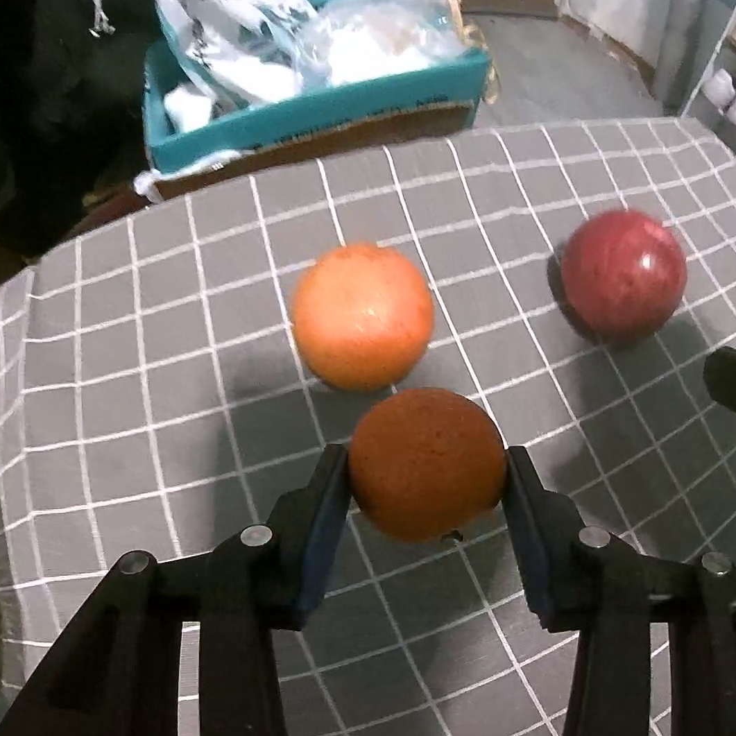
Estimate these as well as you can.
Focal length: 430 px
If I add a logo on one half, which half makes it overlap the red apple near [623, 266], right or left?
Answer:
Right.
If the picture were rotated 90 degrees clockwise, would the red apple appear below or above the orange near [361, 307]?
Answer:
Below.
